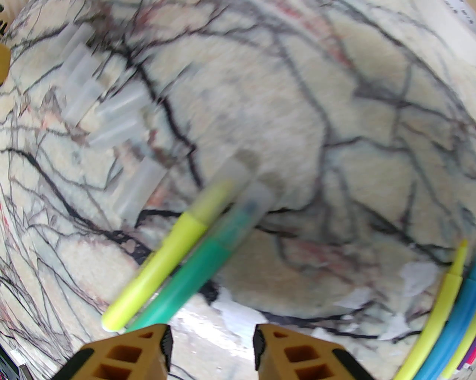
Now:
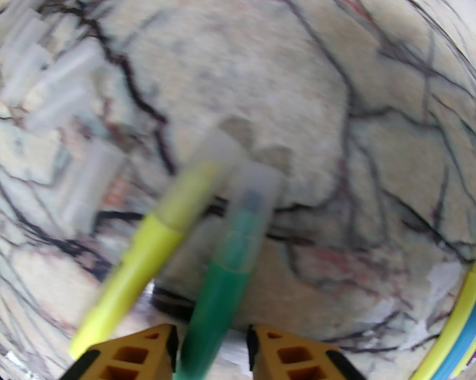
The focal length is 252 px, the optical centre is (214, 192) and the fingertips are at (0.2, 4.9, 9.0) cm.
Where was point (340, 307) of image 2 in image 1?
[320, 290]
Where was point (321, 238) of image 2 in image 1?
[302, 233]
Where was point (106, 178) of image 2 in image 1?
[152, 185]
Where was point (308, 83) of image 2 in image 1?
[295, 122]
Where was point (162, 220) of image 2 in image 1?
[193, 217]
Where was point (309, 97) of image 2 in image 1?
[296, 132]
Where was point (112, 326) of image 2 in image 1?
[142, 302]
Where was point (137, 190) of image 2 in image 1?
[173, 195]
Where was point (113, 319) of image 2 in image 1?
[143, 296]
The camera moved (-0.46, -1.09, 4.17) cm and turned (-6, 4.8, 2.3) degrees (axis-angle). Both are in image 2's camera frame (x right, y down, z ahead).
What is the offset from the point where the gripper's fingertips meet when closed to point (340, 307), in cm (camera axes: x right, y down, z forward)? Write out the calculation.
In image 1: (320, 290)
Lens distortion: too large to triangulate
Depth by eye ≈ 8.8 cm
Right of the camera ≈ 5.4 cm
Down from the camera ≈ 5.0 cm
Offset = (right, down, depth) − fingertips = (5.4, 5.0, 8.8) − (0.2, 4.9, 9.0) = (5.2, 0.1, -0.2) cm
If I closed now, would that point be between the fingertips? no
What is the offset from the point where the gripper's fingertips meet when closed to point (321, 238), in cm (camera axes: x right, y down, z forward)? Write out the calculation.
In image 1: (302, 233)
Lens distortion: small
With the camera's turn undone = (302, 233) rotated by (6, -4.8, -2.3) degrees = (279, 203)
Shift in x = 279 − 321 = -42 px
Pixels from centre = 279 − 214 = 65 px
Depth = (focal length × move right − pixels from centre × move ahead) ÷ shift = (252 × (-0.46) − 65 × 4.17) ÷ (-42) = (-115.92 − 271.05) ÷ (-42) = -386.97 ÷ (-42) = 9.2 cm
Right of the camera ≈ 4.3 cm
Down from the camera ≈ 1.8 cm
Offset = (right, down, depth) − fingertips = (4.3, 1.8, 9.2) − (0.2, 4.9, 9.0) = (4.1, -3.1, 0.2) cm
If I closed now, would that point be between the fingertips? no
